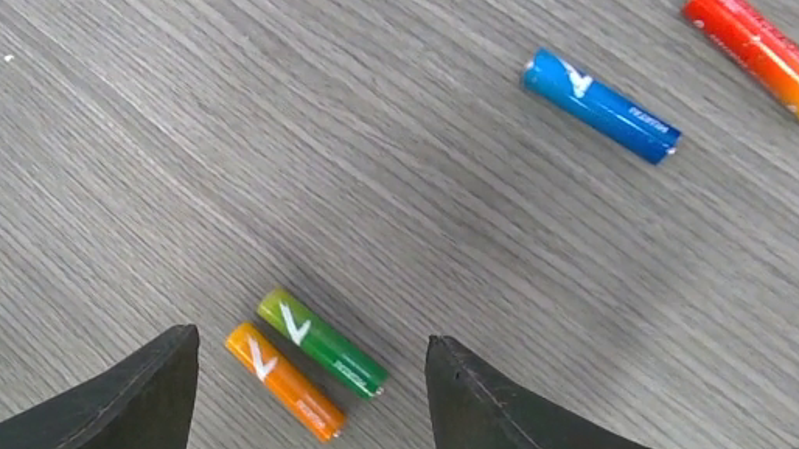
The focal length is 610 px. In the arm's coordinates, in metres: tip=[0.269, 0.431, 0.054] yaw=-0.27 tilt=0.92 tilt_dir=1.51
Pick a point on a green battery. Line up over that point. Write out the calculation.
Green battery: pixel (282, 311)
Spot straight below the gripper: (335, 337)
Error right in the image ≈ -0.015 m
Error up in the image ≈ 0.007 m
Image right, in the arm's axes = (cos(yaw), sin(yaw)) = (cos(-0.27), sin(-0.27)) = (0.964, -0.267)
Image up, in the arm's axes = (-sin(yaw), cos(yaw)) = (0.267, 0.964)
Move = error right × image right + error up × image up = -0.015 × (0.964, -0.267) + 0.007 × (0.267, 0.964) = (-0.013, 0.011) m
Goal = tip + move = (0.269, 0.431) + (-0.013, 0.011) = (0.256, 0.442) m
Distance to move = √((-0.013)² + 0.011²) = 0.017 m
Lined up already (within 0.02 m)? 0.017 < 0.02, so yes
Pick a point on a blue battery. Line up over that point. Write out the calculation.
Blue battery: pixel (552, 78)
Spot straight below the gripper: (335, 337)
Error right in the image ≈ 0.058 m
Error up in the image ≈ 0.069 m
Image right, in the arm's axes = (cos(yaw), sin(yaw)) = (cos(-0.27), sin(-0.27)) = (0.964, -0.267)
Image up, in the arm's axes = (-sin(yaw), cos(yaw)) = (0.267, 0.964)
Move = error right × image right + error up × image up = 0.058 × (0.964, -0.267) + 0.069 × (0.267, 0.964) = (0.074, 0.051) m
Goal = tip + move = (0.269, 0.431) + (0.074, 0.051) = (0.343, 0.482) m
Distance to move = √(0.074² + 0.051²) = 0.090 m
Lined up already (within 0.02 m)? 0.090 ≥ 0.02, so no
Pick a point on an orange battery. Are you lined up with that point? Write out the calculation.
Orange battery: pixel (717, 10)
Spot straight below the gripper: (335, 337)
Error right in the image ≈ 0.096 m
Error up in the image ≈ 0.084 m
Image right, in the arm's axes = (cos(yaw), sin(yaw)) = (cos(-0.27), sin(-0.27)) = (0.964, -0.267)
Image up, in the arm's axes = (-sin(yaw), cos(yaw)) = (0.267, 0.964)
Move = error right × image right + error up × image up = 0.096 × (0.964, -0.267) + 0.084 × (0.267, 0.964) = (0.115, 0.055) m
Goal = tip + move = (0.269, 0.431) + (0.115, 0.055) = (0.384, 0.486) m
Distance to move = √(0.115² + 0.055²) = 0.127 m
Lined up (within 0.02 m)? 0.127 ≥ 0.02, so no
